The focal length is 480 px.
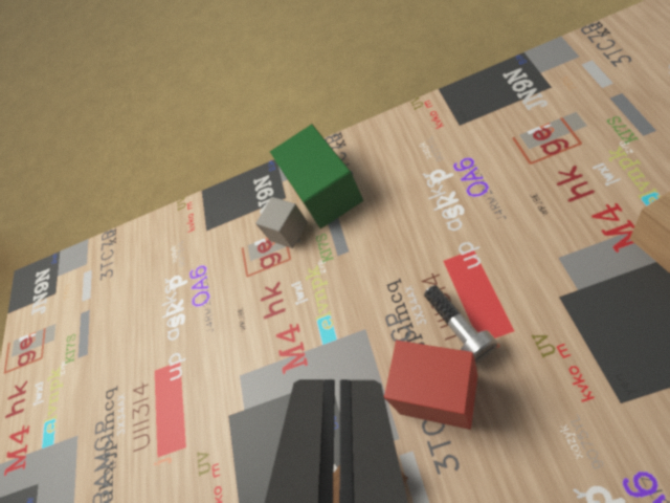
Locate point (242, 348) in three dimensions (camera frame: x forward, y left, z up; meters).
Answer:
(0.362, 0.070, -0.073)

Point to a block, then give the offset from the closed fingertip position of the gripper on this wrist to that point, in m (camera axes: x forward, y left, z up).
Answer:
(432, 384), offset (0.154, -0.052, -0.042)

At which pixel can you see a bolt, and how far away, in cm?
(461,326), 30.2 cm

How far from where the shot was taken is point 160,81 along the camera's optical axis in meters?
2.025

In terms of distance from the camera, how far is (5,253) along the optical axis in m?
1.788

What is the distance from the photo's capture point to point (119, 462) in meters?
0.348

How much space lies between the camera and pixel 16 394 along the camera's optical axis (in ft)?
1.339

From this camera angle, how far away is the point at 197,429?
342mm

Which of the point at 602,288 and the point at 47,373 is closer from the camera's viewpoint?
the point at 602,288

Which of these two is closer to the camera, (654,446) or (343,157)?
(654,446)

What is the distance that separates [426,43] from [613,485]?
63.84 inches

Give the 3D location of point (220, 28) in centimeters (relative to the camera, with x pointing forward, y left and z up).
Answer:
(208.0, 49.5, 96.1)

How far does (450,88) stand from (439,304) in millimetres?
212

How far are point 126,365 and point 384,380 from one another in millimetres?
213

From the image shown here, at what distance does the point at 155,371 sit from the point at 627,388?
0.324 m

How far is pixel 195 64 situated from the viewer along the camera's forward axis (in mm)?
2006

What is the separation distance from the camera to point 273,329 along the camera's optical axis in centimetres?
36.2

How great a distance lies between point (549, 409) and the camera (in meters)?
0.280

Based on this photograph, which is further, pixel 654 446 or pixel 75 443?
pixel 75 443
